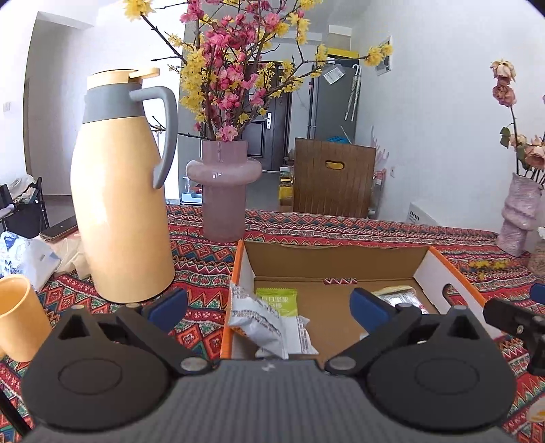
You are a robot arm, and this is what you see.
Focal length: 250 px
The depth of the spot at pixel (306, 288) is 15in.
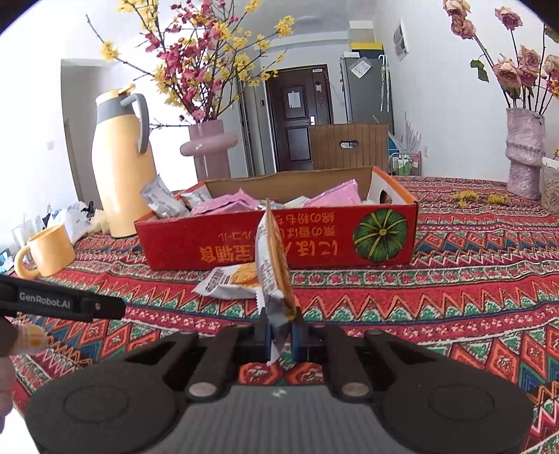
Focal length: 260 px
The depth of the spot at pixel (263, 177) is 18in.
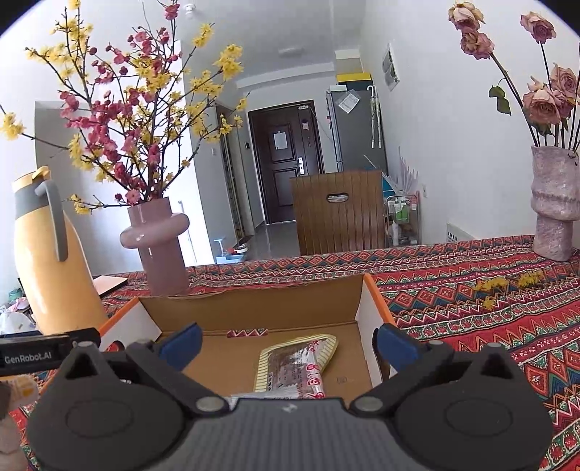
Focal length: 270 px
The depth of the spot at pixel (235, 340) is 13in.
